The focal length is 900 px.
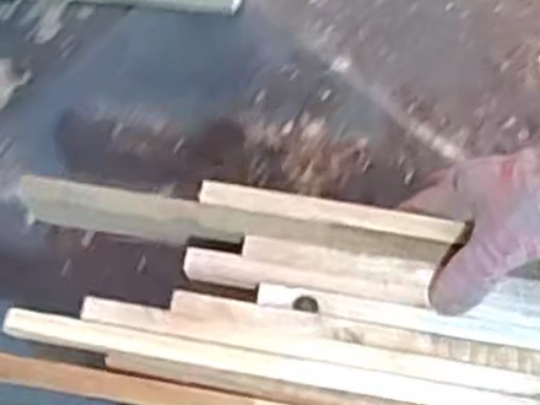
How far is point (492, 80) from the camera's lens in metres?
0.761

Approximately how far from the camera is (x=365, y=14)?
793 mm

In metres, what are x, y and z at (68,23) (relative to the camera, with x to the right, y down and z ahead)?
(-0.177, -0.157, 0.820)

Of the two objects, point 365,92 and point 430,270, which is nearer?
point 430,270

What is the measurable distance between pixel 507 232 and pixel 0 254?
42.4cm

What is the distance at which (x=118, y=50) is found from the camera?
31.27 inches

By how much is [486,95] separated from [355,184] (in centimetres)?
13.9

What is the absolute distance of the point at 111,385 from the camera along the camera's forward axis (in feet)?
1.679

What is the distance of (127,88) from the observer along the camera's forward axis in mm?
785

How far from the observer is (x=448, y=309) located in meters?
0.511

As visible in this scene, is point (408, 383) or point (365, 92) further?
point (365, 92)

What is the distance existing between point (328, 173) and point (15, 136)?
26.2 cm

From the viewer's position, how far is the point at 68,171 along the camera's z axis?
30.16 inches

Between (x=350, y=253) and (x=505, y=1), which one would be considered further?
(x=505, y=1)

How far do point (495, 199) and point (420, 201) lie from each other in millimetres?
55

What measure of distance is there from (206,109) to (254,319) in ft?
0.978

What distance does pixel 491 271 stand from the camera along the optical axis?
19.72 inches

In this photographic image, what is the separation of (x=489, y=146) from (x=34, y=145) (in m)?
0.380

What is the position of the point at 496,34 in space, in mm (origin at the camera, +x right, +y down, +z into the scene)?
(199, -147, 780)

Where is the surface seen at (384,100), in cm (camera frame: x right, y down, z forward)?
(9.9, -8.8, 76.7)

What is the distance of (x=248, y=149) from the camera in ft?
2.490
